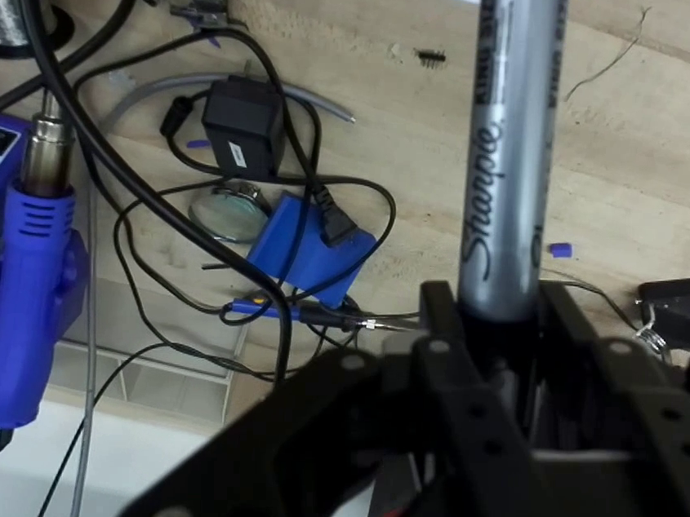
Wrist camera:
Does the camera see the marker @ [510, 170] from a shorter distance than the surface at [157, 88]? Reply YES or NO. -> YES
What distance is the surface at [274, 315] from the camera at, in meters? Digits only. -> 0.553
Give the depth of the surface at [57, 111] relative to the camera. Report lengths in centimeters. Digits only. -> 35.0
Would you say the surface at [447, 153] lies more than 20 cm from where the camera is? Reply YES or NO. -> YES
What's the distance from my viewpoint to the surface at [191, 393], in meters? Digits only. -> 0.619
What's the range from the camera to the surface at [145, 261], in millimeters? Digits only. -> 552
